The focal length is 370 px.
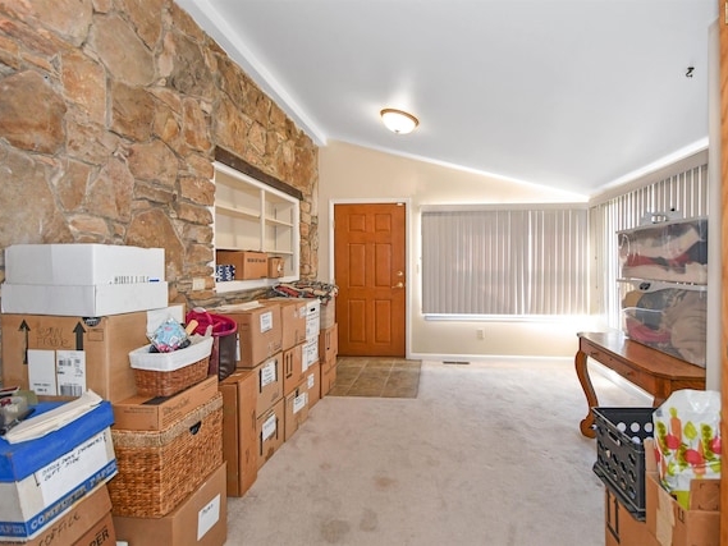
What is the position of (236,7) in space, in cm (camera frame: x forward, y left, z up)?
(232, 78, 163)

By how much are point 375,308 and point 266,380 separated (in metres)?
2.67

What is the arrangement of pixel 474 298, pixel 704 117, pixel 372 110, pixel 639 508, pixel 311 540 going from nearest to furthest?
pixel 639 508
pixel 311 540
pixel 704 117
pixel 372 110
pixel 474 298

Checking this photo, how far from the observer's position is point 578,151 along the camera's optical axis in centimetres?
318

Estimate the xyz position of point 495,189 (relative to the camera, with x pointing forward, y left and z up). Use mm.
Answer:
(4636, -1679, 1055)

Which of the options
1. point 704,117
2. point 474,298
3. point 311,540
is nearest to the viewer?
point 311,540

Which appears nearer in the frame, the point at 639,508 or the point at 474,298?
the point at 639,508

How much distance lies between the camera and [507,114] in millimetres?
2852

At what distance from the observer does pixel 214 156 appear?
8.76 ft

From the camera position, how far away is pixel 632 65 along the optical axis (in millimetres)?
1906

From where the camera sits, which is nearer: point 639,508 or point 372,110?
point 639,508

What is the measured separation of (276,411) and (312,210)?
112 inches

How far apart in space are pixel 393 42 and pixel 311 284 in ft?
7.85

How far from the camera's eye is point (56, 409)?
119 centimetres

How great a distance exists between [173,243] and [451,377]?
3.08 metres

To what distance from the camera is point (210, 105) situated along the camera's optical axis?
2629 mm

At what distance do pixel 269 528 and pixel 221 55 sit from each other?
3002mm

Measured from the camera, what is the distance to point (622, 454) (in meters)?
1.47

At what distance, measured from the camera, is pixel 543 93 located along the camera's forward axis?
241 centimetres

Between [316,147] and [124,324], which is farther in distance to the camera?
[316,147]

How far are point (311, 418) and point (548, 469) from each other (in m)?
1.77

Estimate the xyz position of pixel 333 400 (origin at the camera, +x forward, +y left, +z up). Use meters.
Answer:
(3.45, 0.28, -1.18)

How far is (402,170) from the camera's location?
4845 mm
